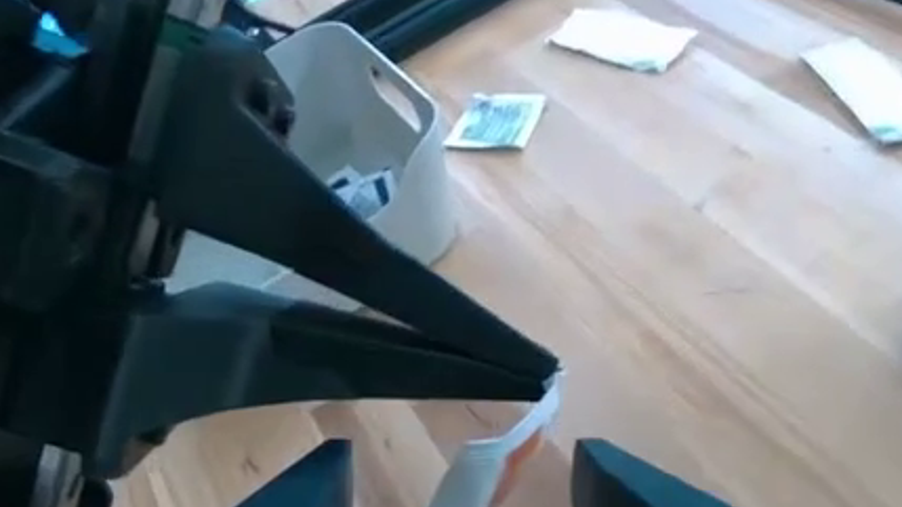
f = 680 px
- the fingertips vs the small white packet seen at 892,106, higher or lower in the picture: lower
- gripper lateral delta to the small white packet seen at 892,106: right: 23.8 cm
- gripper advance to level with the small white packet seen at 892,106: 27.3 cm
